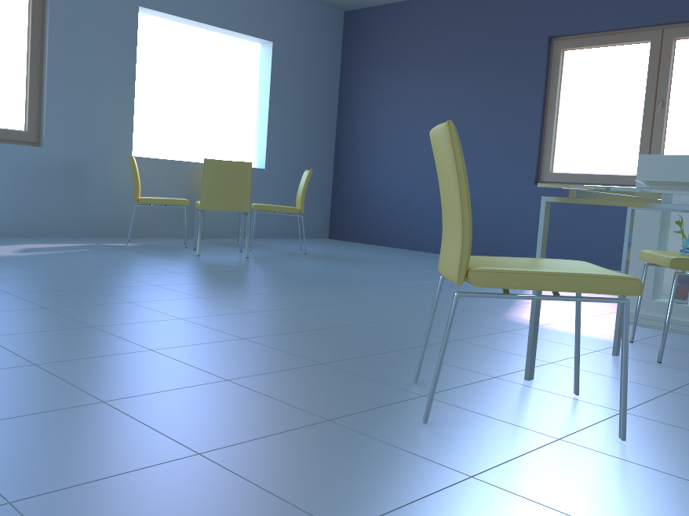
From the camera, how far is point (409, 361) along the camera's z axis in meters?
2.23

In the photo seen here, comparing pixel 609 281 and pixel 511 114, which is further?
pixel 511 114

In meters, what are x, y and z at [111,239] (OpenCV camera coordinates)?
(-1.95, -0.15, 5.79)

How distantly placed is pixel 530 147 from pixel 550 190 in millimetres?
429

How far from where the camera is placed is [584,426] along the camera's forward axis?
169 cm

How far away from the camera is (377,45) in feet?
23.8

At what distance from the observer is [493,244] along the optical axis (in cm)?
634

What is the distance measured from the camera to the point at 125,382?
1779mm

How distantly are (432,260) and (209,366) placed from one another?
416 cm

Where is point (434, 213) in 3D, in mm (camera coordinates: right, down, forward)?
(877, -433, 6797)

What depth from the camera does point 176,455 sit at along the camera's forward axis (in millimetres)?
1330

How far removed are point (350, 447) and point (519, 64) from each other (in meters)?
5.36

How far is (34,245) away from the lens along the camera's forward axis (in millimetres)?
4924

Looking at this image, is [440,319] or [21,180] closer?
[440,319]

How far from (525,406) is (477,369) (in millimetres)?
370

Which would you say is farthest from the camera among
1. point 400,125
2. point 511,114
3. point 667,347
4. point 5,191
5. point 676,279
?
point 400,125

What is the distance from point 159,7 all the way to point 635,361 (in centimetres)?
509

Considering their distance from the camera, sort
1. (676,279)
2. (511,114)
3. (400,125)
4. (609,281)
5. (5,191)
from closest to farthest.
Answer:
(609,281)
(676,279)
(5,191)
(511,114)
(400,125)

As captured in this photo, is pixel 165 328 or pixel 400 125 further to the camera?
pixel 400 125

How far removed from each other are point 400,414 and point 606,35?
492 cm

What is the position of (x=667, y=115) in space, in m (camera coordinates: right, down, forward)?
(2.48, -1.09, 5.35)

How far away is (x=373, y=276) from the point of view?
4503 millimetres

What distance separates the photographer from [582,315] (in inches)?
137
